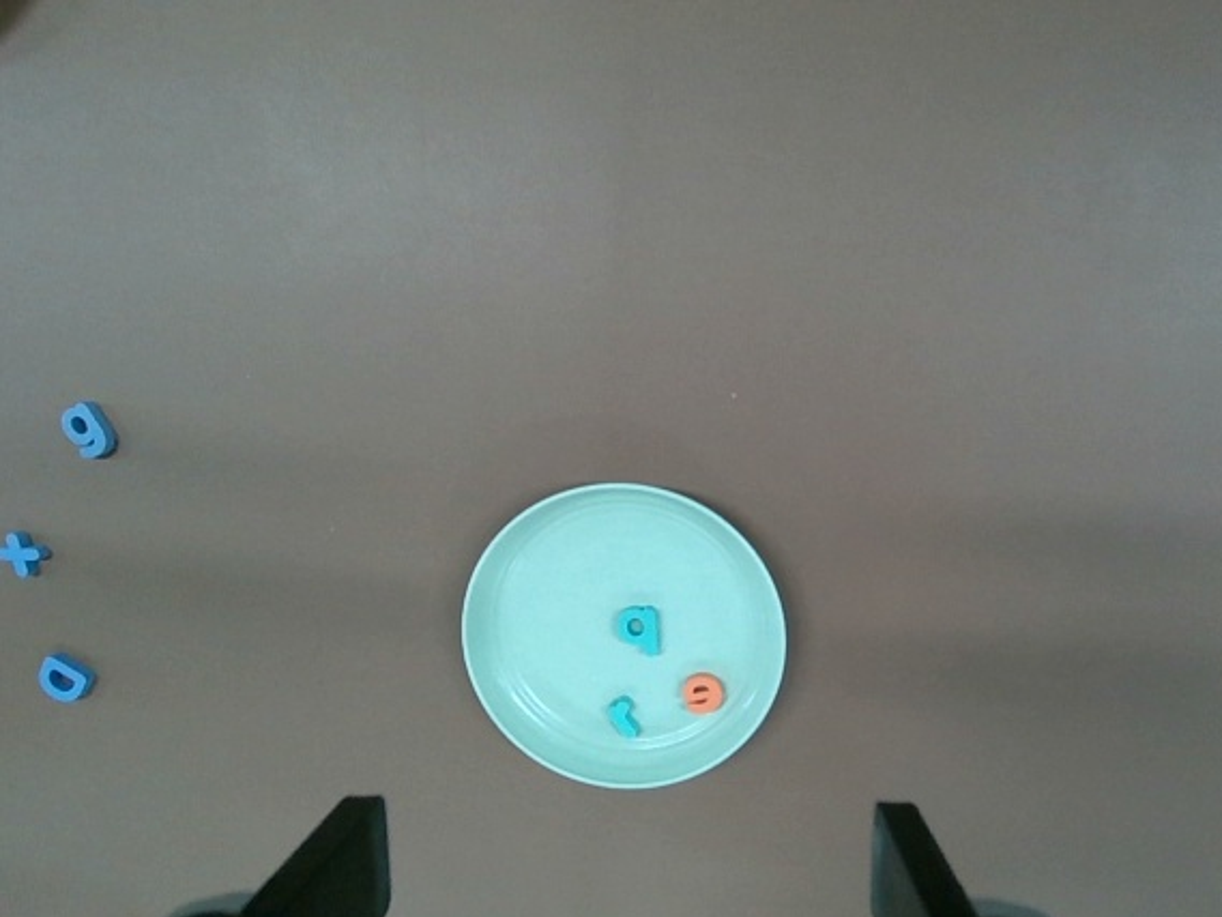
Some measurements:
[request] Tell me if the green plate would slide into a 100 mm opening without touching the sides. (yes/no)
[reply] no
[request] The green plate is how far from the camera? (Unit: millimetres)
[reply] 528 mm or so.
